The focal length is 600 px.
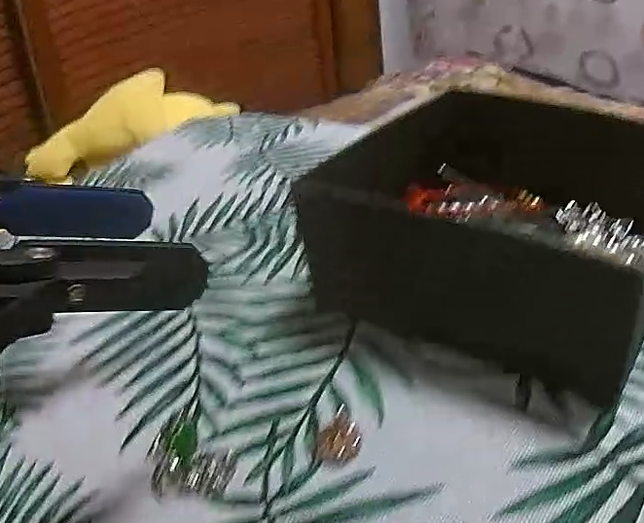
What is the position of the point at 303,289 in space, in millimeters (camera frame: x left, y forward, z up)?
(8, 263, -12)

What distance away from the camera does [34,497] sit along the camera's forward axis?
18.7 centimetres

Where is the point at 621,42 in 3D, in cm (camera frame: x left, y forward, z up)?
(-96.9, 179.1, 81.2)

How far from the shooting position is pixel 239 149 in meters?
0.43

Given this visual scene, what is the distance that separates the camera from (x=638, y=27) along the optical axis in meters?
1.72

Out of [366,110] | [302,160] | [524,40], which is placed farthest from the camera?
[524,40]

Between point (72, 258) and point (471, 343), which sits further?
point (471, 343)

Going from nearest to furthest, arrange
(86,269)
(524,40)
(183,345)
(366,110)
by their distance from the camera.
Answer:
(86,269) < (183,345) < (366,110) < (524,40)

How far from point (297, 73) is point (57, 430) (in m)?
1.26

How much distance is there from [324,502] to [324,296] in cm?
9.3

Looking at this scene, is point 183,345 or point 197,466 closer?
point 197,466

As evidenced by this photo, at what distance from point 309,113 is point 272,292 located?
1.02m

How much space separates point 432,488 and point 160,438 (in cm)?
9.8

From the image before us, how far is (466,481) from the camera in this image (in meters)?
0.16

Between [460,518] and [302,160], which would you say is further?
[302,160]

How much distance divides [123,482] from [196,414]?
0.121 feet

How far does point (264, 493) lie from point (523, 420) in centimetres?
8.6

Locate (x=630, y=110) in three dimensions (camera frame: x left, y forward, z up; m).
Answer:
(-0.690, 1.241, 0.388)

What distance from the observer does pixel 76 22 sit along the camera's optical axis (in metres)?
0.92

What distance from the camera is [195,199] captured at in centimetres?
36.6

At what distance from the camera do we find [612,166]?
25.4 centimetres

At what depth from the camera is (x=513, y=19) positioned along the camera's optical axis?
2021 mm

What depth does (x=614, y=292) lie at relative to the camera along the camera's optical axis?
155 mm
